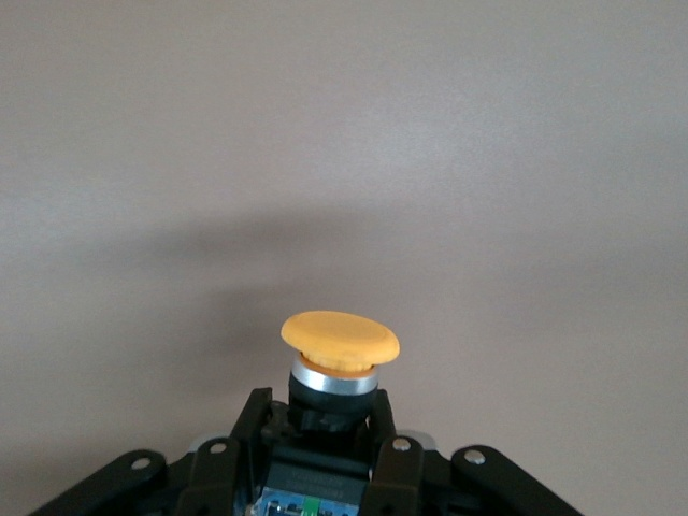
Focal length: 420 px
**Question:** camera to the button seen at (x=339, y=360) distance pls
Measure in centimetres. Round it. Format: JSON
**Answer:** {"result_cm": 12}

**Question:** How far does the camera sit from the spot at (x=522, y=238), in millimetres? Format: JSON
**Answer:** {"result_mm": 321}

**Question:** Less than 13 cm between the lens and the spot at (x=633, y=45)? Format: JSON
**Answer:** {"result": false}

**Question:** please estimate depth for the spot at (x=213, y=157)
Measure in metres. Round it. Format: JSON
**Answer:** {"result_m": 0.31}

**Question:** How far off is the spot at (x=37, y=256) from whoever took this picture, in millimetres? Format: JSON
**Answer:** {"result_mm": 322}

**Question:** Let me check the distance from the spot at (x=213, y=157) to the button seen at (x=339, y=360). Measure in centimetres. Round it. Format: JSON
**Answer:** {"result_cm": 24}

